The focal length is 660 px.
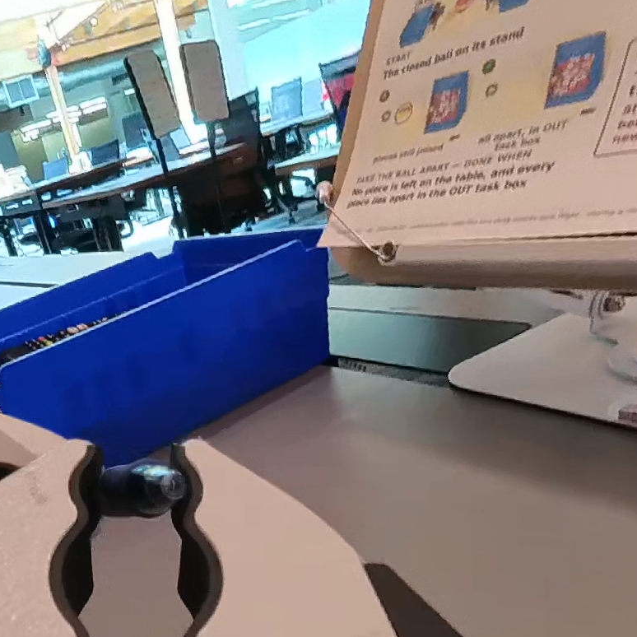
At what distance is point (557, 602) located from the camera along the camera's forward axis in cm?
26.7

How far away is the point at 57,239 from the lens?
4755 mm

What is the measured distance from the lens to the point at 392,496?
358mm

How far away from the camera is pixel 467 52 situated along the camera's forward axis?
41.4cm

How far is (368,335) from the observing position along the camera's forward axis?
2.025ft

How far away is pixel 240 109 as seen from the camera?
13.813 ft

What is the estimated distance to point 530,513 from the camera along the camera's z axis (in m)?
0.328

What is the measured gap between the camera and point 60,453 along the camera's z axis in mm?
110
